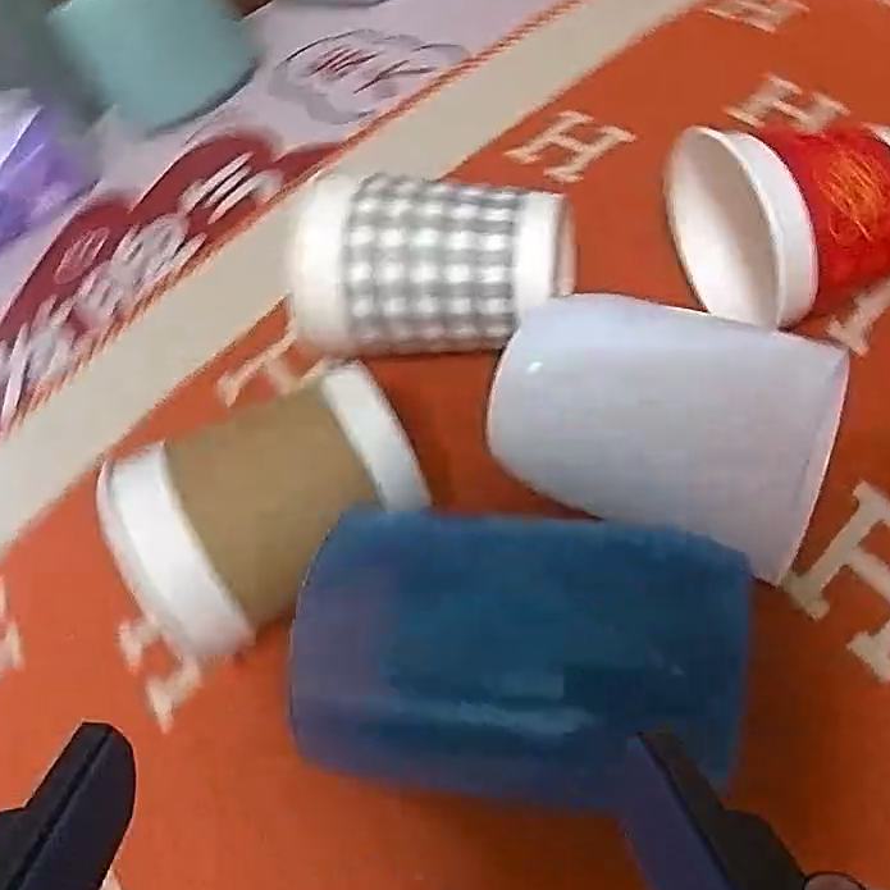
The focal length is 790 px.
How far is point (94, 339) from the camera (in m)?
0.385
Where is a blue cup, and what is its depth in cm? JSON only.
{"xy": [488, 657], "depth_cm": 16.7}
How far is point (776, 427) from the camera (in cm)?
17.0
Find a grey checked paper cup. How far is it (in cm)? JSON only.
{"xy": [396, 264], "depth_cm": 24.5}
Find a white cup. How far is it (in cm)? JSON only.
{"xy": [644, 414], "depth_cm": 19.0}
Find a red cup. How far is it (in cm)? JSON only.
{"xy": [780, 223], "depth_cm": 19.7}
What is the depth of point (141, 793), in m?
0.244
